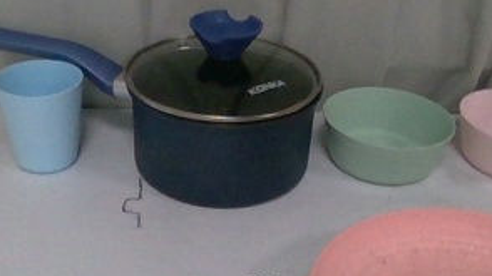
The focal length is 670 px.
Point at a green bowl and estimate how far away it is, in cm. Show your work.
Location: (385, 154)
Edge pixels: (327, 136), (452, 136)
Apparent size = 452 − 327 = 125 px
Physical size ≈ 11.2 cm
Depth = focal length × physical size / apparent size = 670 × 11.2 / 125 = 60.0 cm
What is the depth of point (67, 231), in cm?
53.3
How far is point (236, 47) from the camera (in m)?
0.548
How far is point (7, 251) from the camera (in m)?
0.512
